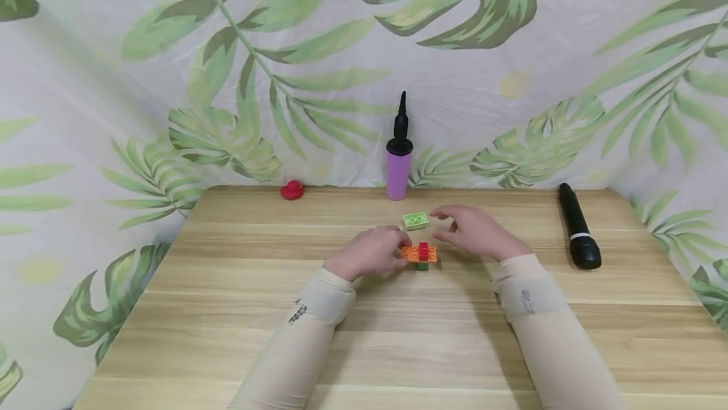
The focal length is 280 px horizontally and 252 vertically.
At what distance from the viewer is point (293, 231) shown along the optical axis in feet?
1.882

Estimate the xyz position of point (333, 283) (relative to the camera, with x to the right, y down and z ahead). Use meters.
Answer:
(-0.060, 0.119, 0.379)

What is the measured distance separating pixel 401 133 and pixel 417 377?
1.447ft

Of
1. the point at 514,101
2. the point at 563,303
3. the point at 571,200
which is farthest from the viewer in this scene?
the point at 571,200

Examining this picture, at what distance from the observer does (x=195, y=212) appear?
62.4 cm

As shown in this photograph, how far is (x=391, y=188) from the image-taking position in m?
0.621

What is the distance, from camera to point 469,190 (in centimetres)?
67.0

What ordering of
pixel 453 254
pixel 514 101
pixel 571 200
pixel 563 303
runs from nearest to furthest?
pixel 563 303 < pixel 514 101 < pixel 453 254 < pixel 571 200

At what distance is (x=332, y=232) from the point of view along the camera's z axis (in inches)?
22.69

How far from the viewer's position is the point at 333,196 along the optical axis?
66.6 centimetres

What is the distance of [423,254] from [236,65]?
0.425 metres

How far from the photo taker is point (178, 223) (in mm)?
612

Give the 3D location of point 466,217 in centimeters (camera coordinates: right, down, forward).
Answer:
(14.5, 2.1, 44.7)

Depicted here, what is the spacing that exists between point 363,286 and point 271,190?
34.9 cm

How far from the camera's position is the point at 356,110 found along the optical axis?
491 millimetres

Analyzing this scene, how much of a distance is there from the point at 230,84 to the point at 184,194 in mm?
383

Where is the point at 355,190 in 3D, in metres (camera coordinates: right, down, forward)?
(-0.053, -0.040, 0.685)

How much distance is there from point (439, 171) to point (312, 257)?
0.341 metres

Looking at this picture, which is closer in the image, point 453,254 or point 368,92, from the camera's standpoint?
point 368,92

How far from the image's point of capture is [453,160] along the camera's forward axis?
57.8 centimetres

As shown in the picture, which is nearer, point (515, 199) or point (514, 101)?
point (514, 101)

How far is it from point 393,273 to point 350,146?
294 millimetres

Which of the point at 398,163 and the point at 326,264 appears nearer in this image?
the point at 326,264
